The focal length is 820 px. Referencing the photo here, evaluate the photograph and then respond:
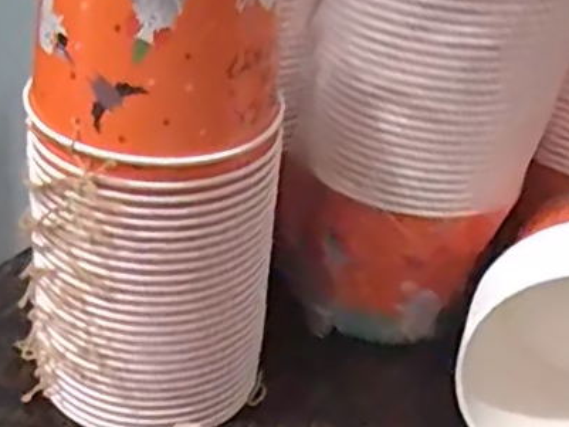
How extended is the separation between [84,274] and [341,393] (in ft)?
0.947

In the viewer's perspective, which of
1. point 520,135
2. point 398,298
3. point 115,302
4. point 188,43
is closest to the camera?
point 188,43

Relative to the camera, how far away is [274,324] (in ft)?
2.288

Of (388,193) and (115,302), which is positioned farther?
(388,193)

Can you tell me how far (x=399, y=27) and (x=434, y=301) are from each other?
0.230 m

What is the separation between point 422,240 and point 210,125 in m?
0.238

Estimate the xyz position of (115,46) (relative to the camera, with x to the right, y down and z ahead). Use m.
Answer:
(-0.090, -0.089, 0.428)

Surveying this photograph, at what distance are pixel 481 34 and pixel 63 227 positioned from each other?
294 millimetres

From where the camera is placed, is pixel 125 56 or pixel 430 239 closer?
pixel 125 56

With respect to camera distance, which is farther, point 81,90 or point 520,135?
point 520,135

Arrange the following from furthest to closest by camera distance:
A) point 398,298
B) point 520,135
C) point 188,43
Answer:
1. point 398,298
2. point 520,135
3. point 188,43

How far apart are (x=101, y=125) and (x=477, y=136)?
0.884 feet

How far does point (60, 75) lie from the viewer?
0.450 meters

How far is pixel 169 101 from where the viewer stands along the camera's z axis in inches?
17.39

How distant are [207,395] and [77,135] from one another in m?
0.215

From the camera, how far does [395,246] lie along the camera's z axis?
0.644m

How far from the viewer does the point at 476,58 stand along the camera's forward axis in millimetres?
555

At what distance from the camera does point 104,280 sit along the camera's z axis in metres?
0.504

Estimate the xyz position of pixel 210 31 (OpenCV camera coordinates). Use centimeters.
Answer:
(-4.0, -9.6, 43.4)

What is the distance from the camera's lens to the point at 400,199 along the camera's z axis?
624 mm

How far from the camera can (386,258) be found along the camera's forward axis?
0.651 metres

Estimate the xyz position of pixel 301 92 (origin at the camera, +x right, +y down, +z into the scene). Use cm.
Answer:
(1.2, -9.4, 64.7)

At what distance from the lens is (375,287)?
66.6 centimetres
